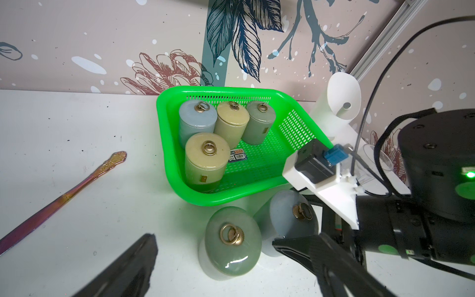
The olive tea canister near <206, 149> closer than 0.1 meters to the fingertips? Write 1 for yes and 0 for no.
0
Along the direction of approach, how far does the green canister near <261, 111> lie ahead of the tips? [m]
0.334 meters.
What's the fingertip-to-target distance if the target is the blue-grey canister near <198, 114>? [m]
0.274 meters.
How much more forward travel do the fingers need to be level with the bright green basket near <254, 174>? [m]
0.266 meters.
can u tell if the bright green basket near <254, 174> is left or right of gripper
Right.
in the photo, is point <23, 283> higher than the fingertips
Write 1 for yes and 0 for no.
0.
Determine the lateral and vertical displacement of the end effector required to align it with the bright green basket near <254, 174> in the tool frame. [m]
Right by 0.049 meters, down by 0.153 meters.
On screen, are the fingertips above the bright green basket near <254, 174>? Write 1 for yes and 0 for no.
0.
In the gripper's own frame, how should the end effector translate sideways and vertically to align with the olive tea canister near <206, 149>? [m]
Left by 0.047 meters, down by 0.045 meters.
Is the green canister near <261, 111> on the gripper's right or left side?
Right.
